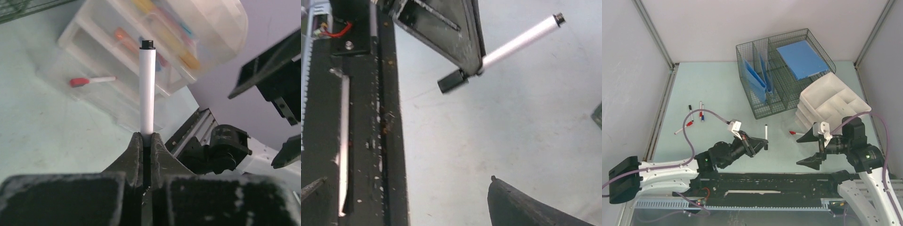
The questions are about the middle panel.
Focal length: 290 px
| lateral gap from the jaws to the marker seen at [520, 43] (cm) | 8.1 to the right |
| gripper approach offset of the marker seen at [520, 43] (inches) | 4.3 |
